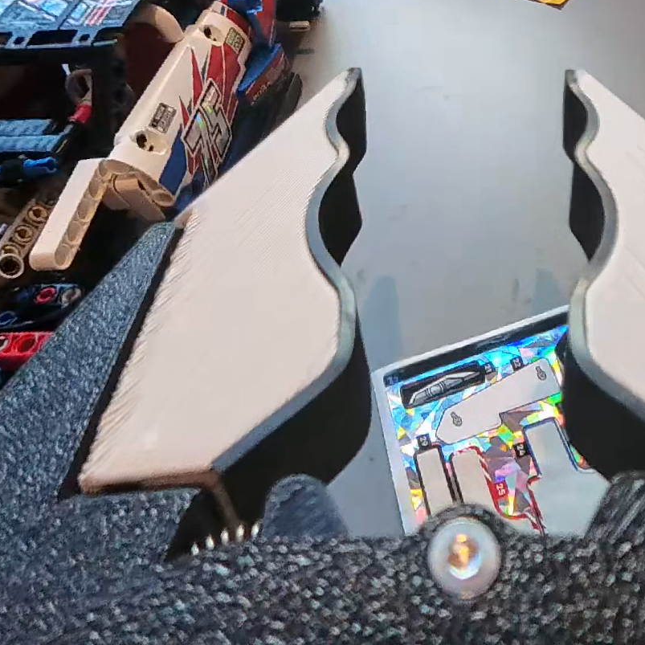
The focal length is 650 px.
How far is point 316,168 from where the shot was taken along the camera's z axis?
103mm

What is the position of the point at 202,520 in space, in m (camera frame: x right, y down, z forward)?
(-0.010, 0.016, 0.071)

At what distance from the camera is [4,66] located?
0.783 ft

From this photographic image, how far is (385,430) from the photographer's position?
0.653 feet

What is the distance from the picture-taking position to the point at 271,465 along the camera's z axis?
74mm

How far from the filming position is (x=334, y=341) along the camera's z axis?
0.079 metres

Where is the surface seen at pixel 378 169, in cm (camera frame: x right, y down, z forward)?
(2.2, -6.3, 25.6)

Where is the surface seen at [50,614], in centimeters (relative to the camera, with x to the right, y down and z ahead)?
(-2.0, 2.1, 6.6)

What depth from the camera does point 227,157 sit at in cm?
26.6

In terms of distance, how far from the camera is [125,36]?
0.247 meters

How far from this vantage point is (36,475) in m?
0.074

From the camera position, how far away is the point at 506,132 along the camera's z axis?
0.250m
